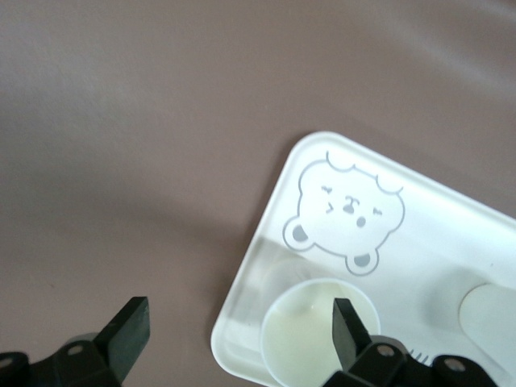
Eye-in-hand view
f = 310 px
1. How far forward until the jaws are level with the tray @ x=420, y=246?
Close to 12.1 centimetres.
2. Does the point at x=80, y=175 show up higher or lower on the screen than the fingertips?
In the photo, the point at x=80, y=175 appears higher than the fingertips.
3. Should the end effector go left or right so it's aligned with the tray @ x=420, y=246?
Right, as far as I can tell.
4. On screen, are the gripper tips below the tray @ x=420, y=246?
Yes.
